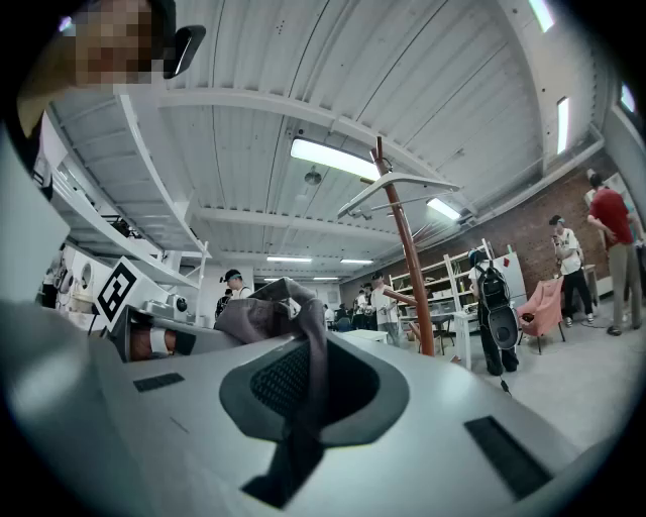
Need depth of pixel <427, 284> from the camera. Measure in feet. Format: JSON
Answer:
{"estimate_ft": 11.9}
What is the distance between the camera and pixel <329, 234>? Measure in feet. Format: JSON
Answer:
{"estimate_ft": 12.0}
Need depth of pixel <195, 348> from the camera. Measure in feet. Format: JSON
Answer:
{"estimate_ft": 0.3}
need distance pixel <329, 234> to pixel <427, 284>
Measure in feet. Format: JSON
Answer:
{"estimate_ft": 9.7}
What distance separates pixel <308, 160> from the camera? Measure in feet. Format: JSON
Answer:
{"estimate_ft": 4.5}
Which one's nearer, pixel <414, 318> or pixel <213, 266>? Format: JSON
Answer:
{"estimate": "pixel <414, 318>"}
